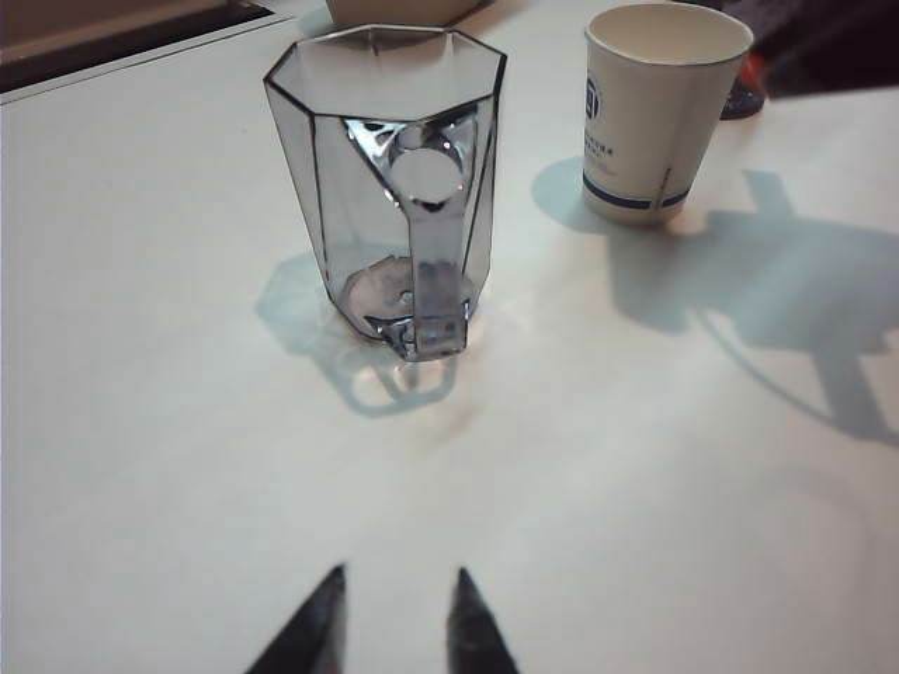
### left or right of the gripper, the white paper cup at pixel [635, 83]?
right

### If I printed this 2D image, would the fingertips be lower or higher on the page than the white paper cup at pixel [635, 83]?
lower

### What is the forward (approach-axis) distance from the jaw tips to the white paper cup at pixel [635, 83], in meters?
0.219

